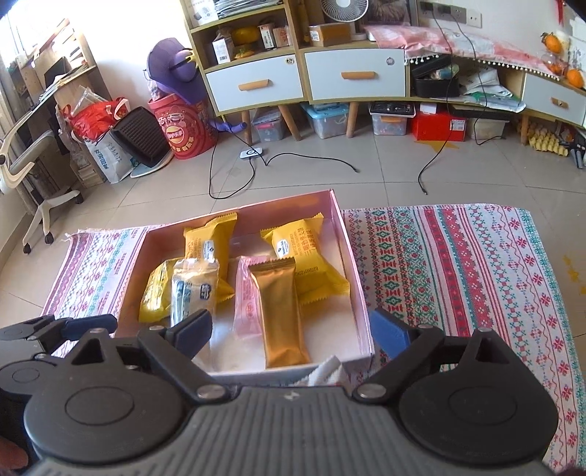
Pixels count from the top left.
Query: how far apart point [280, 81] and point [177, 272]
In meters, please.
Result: Somewhere around 0.916m.
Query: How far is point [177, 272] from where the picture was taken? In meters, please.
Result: Point [177, 272] sits about 0.253m away.
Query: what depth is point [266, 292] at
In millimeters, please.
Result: Maybe 229mm.
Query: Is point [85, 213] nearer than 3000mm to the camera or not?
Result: yes
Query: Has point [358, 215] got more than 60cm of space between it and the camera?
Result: no
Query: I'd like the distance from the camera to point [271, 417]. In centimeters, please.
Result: Looks like 4.9cm.
